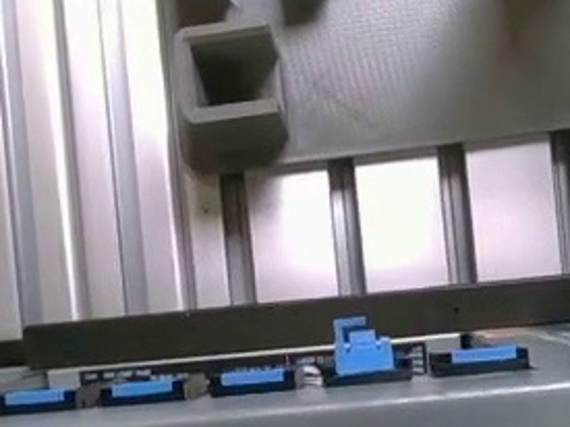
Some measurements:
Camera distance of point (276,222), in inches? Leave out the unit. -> 11.7
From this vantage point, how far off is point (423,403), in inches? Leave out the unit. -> 4.7
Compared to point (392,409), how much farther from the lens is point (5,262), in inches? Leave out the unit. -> 7.4
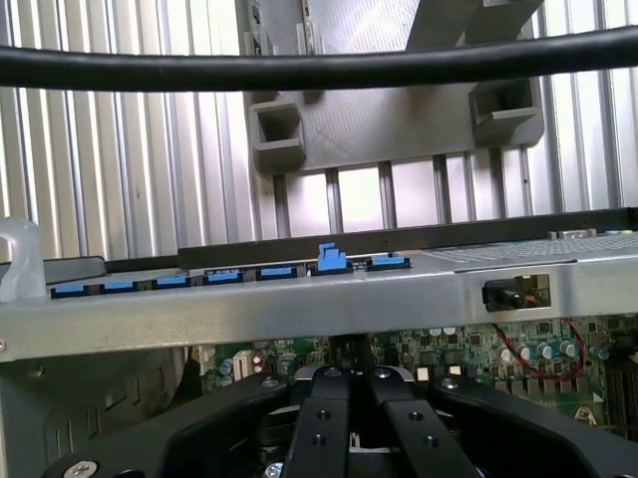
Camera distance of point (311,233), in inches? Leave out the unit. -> 11.5
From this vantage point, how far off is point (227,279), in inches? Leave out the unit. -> 5.7
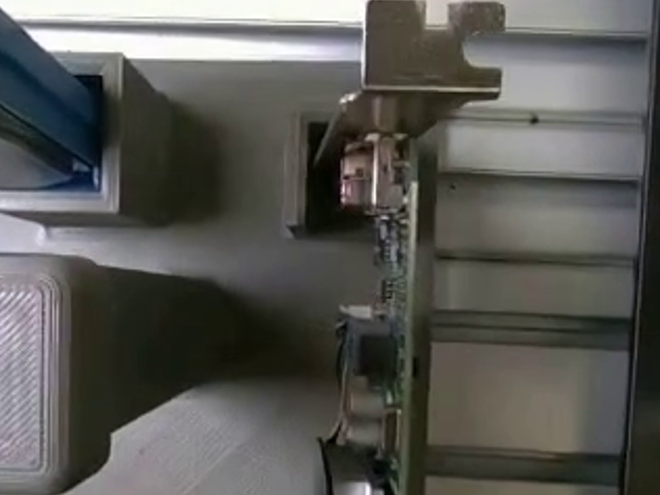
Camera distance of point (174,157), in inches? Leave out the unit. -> 9.3
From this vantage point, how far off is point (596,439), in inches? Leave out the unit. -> 9.2
